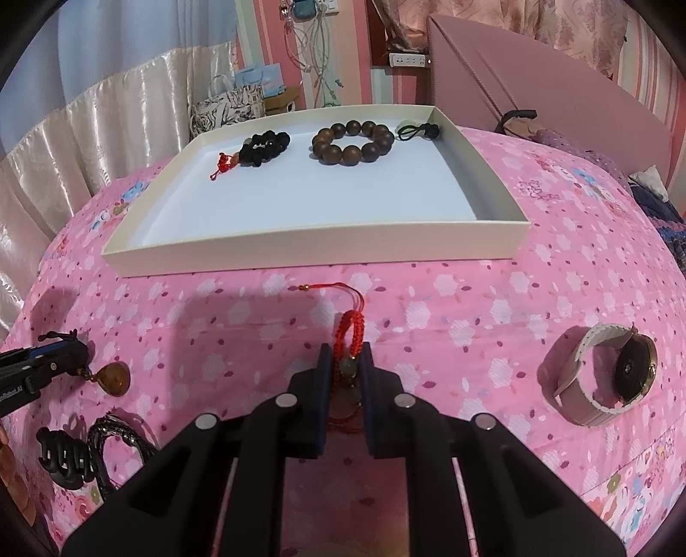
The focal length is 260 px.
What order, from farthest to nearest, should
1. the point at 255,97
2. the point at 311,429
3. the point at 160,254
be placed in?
1. the point at 255,97
2. the point at 160,254
3. the point at 311,429

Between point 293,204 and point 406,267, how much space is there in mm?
110

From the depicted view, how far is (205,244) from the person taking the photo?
151 millimetres

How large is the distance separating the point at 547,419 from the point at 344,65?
47.41 inches

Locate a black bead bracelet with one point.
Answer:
(264, 148)

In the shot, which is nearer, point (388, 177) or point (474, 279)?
point (474, 279)

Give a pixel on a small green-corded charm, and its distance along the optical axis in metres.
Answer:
(418, 129), 0.266 metres

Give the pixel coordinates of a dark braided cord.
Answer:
(116,437)

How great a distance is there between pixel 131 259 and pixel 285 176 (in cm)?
16.4

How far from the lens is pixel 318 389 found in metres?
0.081

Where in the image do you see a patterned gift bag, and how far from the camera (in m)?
(227, 105), 0.607 m

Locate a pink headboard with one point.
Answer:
[536, 86]

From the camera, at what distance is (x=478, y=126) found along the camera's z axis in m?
0.840

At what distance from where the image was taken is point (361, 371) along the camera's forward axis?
0.310ft

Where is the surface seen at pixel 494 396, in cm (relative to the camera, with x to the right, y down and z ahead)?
(7.6, 5.8, 10.8)

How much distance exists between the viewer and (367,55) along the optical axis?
2.544ft

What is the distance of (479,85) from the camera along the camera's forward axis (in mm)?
717

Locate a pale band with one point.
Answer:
(600,377)

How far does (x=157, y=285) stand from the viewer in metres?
0.173

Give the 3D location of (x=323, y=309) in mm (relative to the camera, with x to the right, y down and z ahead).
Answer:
(-12, 16, 149)

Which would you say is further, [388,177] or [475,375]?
[388,177]

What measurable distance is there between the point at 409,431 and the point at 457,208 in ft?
0.589

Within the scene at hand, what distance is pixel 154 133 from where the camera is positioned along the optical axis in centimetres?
47.4
